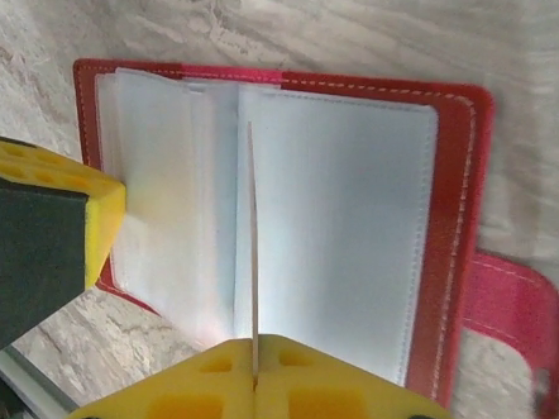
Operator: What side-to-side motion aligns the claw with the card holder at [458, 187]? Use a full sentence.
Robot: Seen from the wrist camera, the card holder at [458, 187] is offset from the fingertips by 4.9 centimeters right.
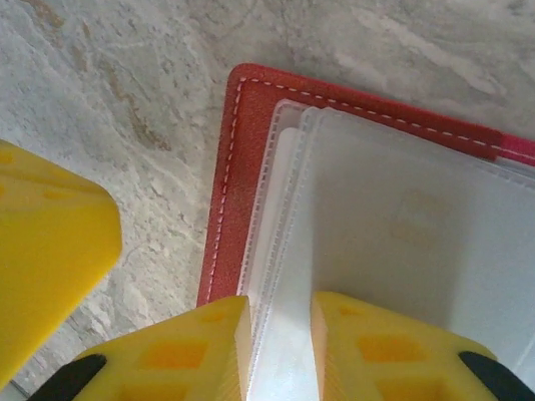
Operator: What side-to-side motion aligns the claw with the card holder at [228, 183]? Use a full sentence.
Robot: Seen from the wrist camera, the card holder at [228, 183] is offset from the fingertips by 1.4 centimeters left.
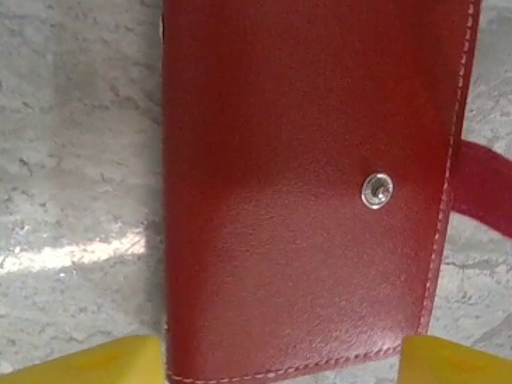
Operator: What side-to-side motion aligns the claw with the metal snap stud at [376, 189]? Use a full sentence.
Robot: Seen from the wrist camera, the metal snap stud at [376, 189] is offset from the fingertips by 2.4 centimeters right.
